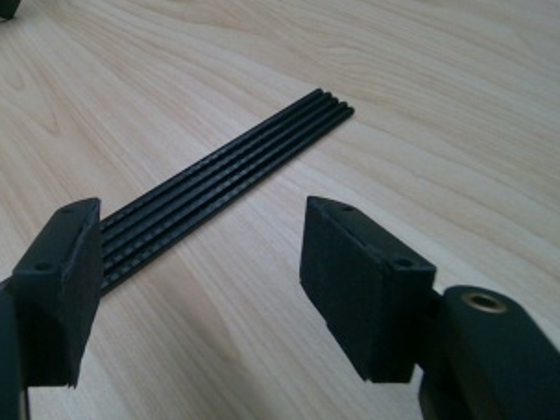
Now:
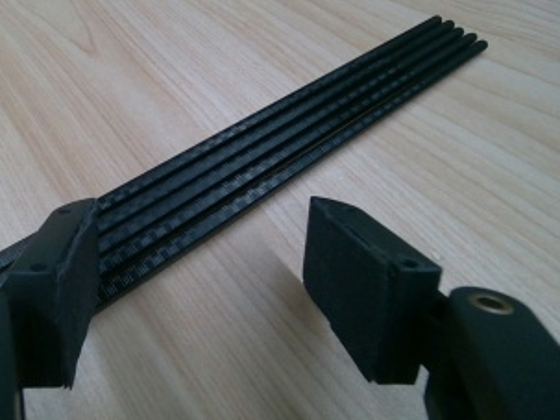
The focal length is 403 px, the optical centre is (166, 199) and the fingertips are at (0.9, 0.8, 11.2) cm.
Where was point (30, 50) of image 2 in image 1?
[9, 134]
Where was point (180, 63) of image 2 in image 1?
[121, 138]
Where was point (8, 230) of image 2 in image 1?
out of view
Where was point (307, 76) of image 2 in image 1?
[218, 143]
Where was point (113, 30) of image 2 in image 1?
[73, 114]
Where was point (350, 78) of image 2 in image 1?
[251, 141]
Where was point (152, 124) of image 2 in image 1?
[98, 189]
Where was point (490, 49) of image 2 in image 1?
[358, 112]
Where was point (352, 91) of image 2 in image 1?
[251, 152]
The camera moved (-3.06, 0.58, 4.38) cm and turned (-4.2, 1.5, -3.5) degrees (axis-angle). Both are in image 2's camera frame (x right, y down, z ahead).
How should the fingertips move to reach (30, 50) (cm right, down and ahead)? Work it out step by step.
Same point in image 1: (9, 134)
Lens distortion: small
Corrected for the turn = (9, 134) rotated by (4.2, -1.5, 3.5) degrees = (-1, 92)
Disparity in y = 92 - 50 = 42 px
Pixels from centre = 92 - 199 = -107 px
Depth = (focal length · move down - pixels from centre · move ahead) / disparity = (403 · 0.58 - (-107) · 4.38) / 42 = (233.74 - (-468.66)) / 42 = 702.4 / 42 = 16.7 cm
Right of the camera = (x - centre x) · depth / focal length = (30 - 166) · 16.7 / 403 = -5.6 cm
Down from the camera = (y - centre y) · depth / focal length = (50 - 199) · 16.7 / 403 = -6.2 cm
Offset = (right, down, depth) - fingertips = (-5.6, -6.2, 16.7) - (0.9, 0.8, 11.2) = (-6.5, -7.0, 5.5) cm
Is that point where the fingertips would close? no
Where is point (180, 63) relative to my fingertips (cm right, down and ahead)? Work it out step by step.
Same point in image 1: (121, 138)
Lens distortion: small
Corrected for the turn = (121, 138) rotated by (4.2, -1.5, 3.5) degrees = (114, 104)
Disparity in x = 114 - 180 = -66 px
Pixels from centre = 114 - 166 = -52 px
Depth = (focal length · move right - pixels from centre · move ahead) / disparity = (403 · (-3.06) - (-52) · 4.38) / (-66) = (-1233.18 - (-227.76)) / (-66) = -1005.42 / (-66) = 15.2 cm
Right of the camera = (x - centre x) · depth / focal length = (180 - 166) · 15.2 / 403 = 0.5 cm
Down from the camera = (y - centre y) · depth / focal length = (63 - 199) · 15.2 / 403 = -5.1 cm
Offset = (right, down, depth) - fingertips = (0.5, -5.1, 15.2) - (0.9, 0.8, 11.2) = (-0.4, -5.9, 4.0) cm
Is that point where the fingertips would close? no
